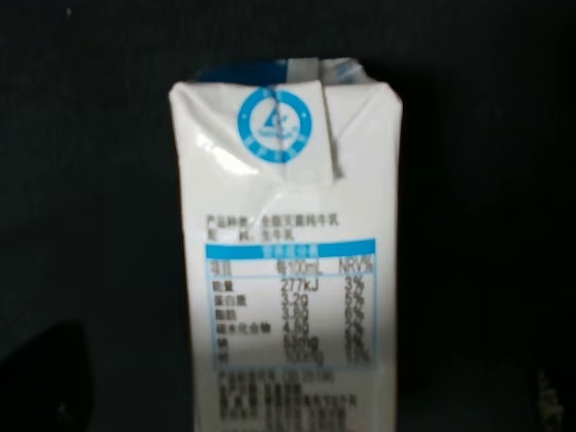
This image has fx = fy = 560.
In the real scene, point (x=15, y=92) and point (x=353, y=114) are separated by 108 millimetres, point to point.
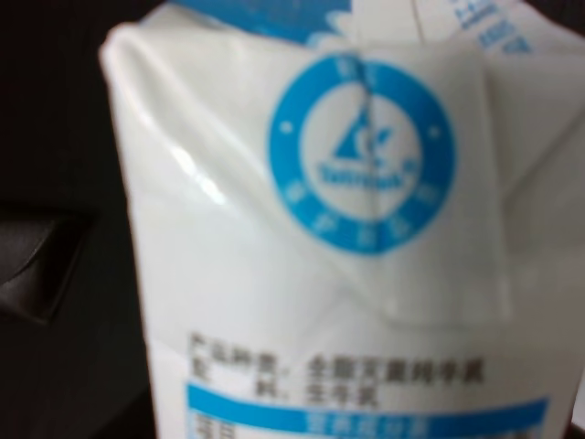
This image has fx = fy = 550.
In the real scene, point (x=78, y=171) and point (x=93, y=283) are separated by 82 millimetres, point to point.
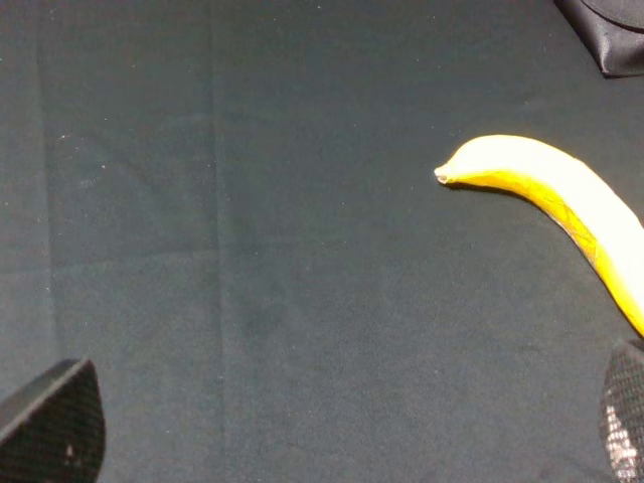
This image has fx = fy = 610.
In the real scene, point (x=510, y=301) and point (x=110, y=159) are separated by 284 millimetres, point to point.
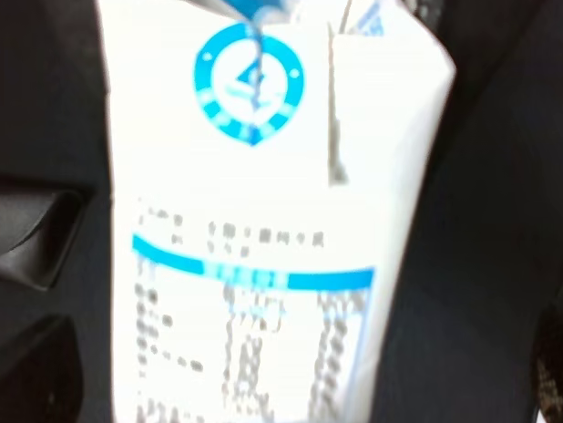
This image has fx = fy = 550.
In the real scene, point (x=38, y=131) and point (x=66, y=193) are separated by 63 millimetres, point to point.
